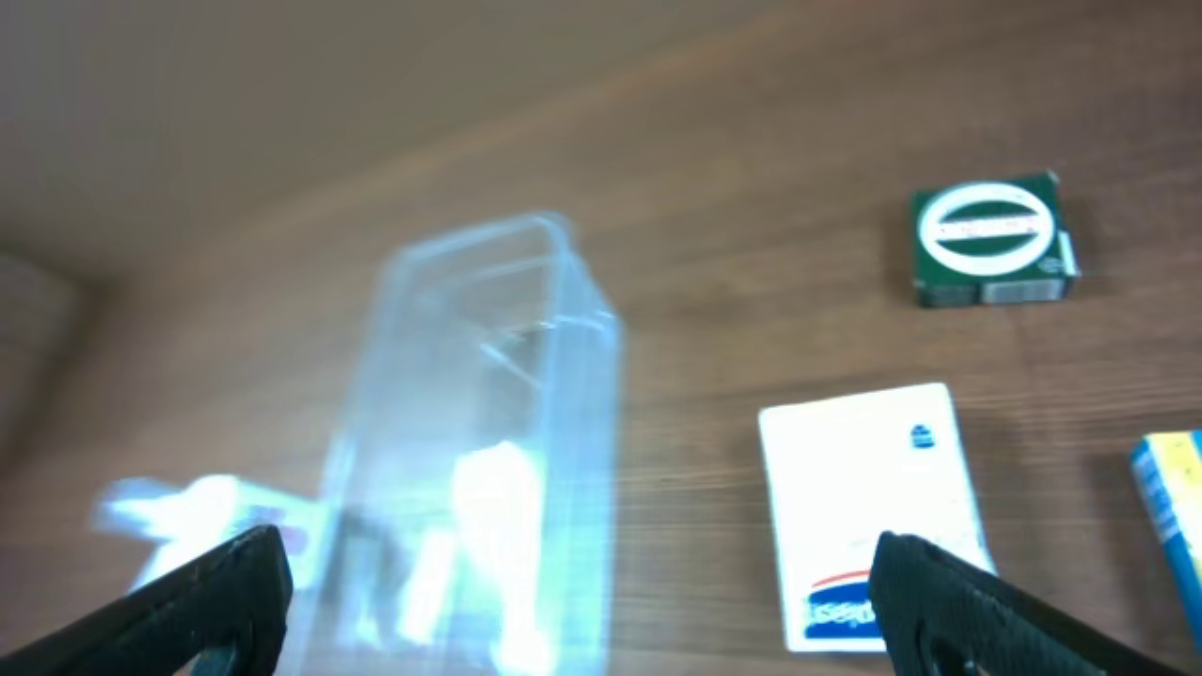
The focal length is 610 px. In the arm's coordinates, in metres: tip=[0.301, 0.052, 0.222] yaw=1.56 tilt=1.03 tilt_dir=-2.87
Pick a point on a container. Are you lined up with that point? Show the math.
Container: pixel (470, 487)
Where the gripper would land if it went straight down: (802, 645)
Error right in the picture: about -0.206 m
Error up in the picture: about 0.102 m
Picture right, in the arm's axes = (cos(yaw), sin(yaw)) = (cos(1.56), sin(1.56)) = (0.011, 1.000)
Picture up, in the arm's axes = (-sin(yaw), cos(yaw)) = (-1.000, 0.011)
Move = error right * picture right + error up * picture up = -0.206 * (0.011, 1.000) + 0.102 * (-1.000, 0.011) = (-0.104, -0.205) m
Target = tip + move = (0.301, 0.052) + (-0.104, -0.205) = (0.197, -0.153) m
Length of the move = sqrt((-0.104)^2 + (-0.205)^2) = 0.230 m
Lined up (within 0.02 m)? 0.230 >= 0.02, so no
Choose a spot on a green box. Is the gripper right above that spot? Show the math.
Green box: pixel (996, 260)
Where the gripper would land if it went straight down: (802, 645)
Error right in the picture: about 0.120 m
Error up in the picture: about 0.168 m
Picture right, in the arm's axes = (cos(yaw), sin(yaw)) = (cos(1.56), sin(1.56)) = (0.011, 1.000)
Picture up, in the arm's axes = (-sin(yaw), cos(yaw)) = (-1.000, 0.011)
Move = error right * picture right + error up * picture up = 0.120 * (0.011, 1.000) + 0.168 * (-1.000, 0.011) = (-0.167, 0.122) m
Target = tip + move = (0.301, 0.052) + (-0.167, 0.122) = (0.134, 0.174) m
Length of the move = sqrt((-0.167)^2 + 0.122^2) = 0.207 m
Lined up (within 0.02 m)? 0.207 >= 0.02, so no
